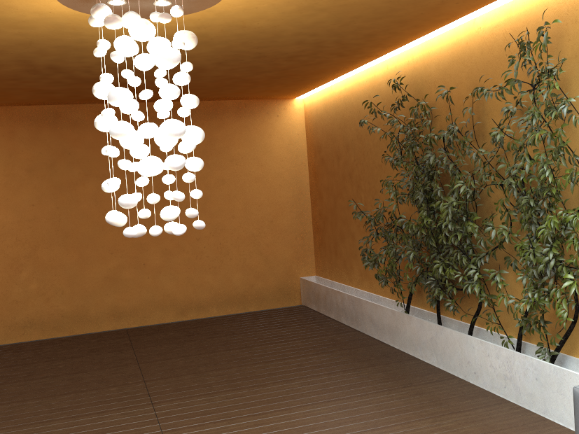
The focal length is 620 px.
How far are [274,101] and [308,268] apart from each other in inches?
97.1

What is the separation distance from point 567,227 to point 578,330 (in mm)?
791

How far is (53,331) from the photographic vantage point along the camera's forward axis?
801 centimetres

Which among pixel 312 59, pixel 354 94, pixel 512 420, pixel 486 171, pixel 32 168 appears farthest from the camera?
pixel 32 168

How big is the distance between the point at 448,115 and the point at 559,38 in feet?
3.61

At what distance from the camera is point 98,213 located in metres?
8.14

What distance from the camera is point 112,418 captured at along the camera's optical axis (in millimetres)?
4883

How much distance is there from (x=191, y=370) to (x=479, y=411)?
9.12 ft

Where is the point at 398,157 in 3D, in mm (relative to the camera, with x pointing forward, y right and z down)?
(6155, 1081, -587)

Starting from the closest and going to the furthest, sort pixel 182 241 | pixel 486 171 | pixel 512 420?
1. pixel 512 420
2. pixel 486 171
3. pixel 182 241

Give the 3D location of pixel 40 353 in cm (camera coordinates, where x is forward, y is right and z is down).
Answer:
(715, -287, 158)

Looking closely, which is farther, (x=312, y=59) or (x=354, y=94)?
(x=354, y=94)

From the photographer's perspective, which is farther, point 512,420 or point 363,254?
point 363,254

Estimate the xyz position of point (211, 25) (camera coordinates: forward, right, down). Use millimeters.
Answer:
(4705, -601, -1468)

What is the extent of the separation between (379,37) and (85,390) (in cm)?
416

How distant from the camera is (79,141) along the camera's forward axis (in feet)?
26.4

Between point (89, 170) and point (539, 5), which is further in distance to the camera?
point (89, 170)

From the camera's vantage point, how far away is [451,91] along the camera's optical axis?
548cm

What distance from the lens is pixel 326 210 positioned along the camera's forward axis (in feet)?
28.0

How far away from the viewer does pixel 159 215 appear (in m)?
8.40

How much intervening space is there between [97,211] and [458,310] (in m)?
4.83

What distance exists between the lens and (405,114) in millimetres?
6280

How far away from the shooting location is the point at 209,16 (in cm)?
446
